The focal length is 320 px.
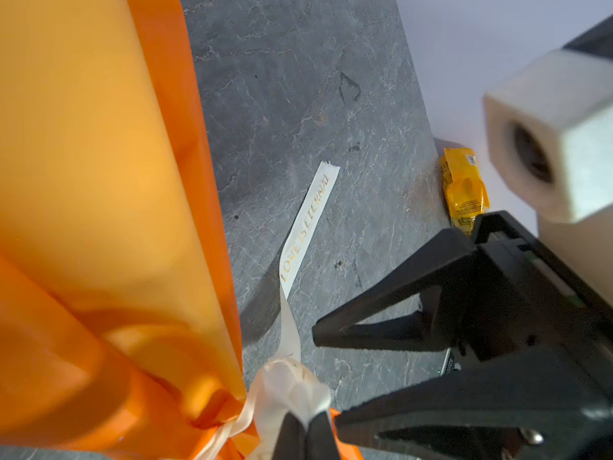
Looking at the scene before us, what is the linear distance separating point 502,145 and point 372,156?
0.31 m

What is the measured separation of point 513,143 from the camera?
0.09m

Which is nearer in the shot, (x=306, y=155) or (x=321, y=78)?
(x=306, y=155)

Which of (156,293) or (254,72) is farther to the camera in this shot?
(254,72)

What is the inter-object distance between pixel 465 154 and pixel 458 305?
0.53 m

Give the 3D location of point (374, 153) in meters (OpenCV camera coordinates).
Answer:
(0.083, -0.087, 0.407)

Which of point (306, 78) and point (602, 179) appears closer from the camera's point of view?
point (602, 179)

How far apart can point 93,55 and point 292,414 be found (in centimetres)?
10.2

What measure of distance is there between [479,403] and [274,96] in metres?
0.25

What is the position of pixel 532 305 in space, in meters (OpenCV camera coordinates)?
(0.080, 0.025, 0.116)

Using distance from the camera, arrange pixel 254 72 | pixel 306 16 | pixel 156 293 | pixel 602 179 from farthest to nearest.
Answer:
1. pixel 306 16
2. pixel 254 72
3. pixel 156 293
4. pixel 602 179

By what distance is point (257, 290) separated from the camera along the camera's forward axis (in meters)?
0.24

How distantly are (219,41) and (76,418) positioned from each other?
235 millimetres

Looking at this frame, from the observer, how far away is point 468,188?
55.7 cm

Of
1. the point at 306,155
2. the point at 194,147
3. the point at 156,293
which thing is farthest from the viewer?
the point at 306,155

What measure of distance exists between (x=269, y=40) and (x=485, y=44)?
44.2cm

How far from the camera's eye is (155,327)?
0.368 feet

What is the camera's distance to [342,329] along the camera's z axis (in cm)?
14.9

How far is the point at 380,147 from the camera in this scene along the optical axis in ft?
1.38

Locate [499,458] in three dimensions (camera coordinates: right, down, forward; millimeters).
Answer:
(72, 80, 120)

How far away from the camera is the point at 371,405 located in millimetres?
113

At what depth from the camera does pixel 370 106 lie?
0.41m

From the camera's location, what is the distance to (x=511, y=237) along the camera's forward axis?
0.15 metres
